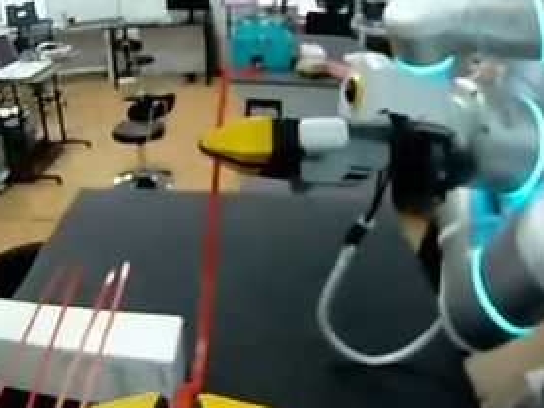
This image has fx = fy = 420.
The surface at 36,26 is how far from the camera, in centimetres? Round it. 428 cm
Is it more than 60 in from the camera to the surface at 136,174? Yep
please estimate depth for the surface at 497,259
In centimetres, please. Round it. 33 cm
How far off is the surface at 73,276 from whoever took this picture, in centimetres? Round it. 62 cm
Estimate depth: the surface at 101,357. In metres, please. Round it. 0.38 m
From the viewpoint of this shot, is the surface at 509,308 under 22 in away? Yep
